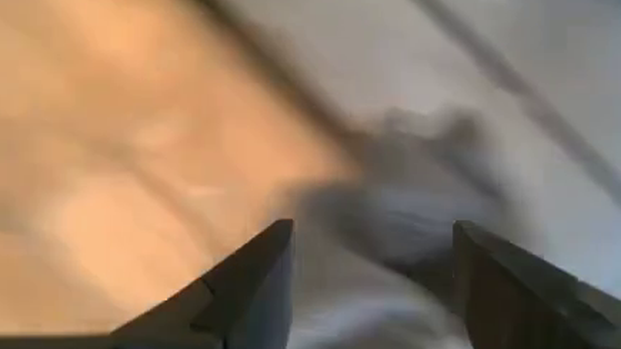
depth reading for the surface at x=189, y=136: 420 mm
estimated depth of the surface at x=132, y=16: 441 mm
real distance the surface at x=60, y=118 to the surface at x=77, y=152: 33 mm
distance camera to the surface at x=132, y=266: 371 mm
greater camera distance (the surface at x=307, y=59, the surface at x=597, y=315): the surface at x=307, y=59
